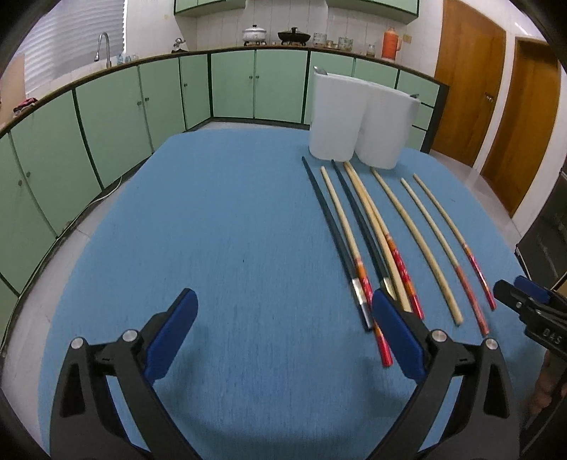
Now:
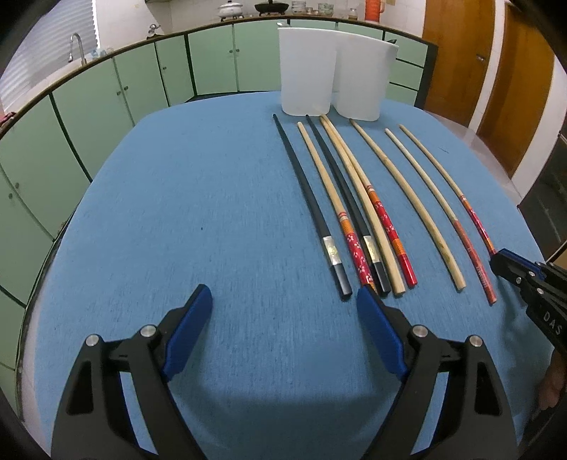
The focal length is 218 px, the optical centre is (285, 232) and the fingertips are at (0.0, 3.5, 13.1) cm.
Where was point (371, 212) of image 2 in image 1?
[389, 258]
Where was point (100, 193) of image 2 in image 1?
[128, 205]
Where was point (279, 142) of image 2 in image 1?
[307, 185]
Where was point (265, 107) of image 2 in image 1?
[293, 146]
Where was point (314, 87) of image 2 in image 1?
[342, 135]
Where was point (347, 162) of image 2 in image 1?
[369, 211]
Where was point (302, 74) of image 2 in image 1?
[332, 122]
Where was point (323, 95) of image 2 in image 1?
[349, 144]
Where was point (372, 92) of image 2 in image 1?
[393, 144]
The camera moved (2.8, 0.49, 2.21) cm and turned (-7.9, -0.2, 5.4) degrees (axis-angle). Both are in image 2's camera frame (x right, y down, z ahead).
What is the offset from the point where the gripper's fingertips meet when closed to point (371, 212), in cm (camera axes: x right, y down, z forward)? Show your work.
Match in image 1: (389, 258)
Lens distortion: too large to triangulate
Estimated depth ~ 14.7 cm
Right of the camera ~ 6.2 cm
Down from the camera ~ -1.4 cm
Offset = (right, down, depth) - fingertips = (6.2, -1.4, 14.7) - (0.0, 3.5, 13.1) = (6.2, -4.9, 1.6) cm
Between the fingers? no
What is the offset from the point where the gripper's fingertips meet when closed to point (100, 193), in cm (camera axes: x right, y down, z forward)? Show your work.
Match in image 1: (128, 205)
Lens distortion: too large to triangulate
Estimated depth ~ 17.7 cm
Right of the camera ~ -20.9 cm
Down from the camera ~ -4.4 cm
Offset = (right, down, depth) - fingertips = (-20.9, -4.4, 17.7) - (0.0, 3.5, 13.1) = (-20.9, -7.9, 4.6) cm
Between the fingers? no
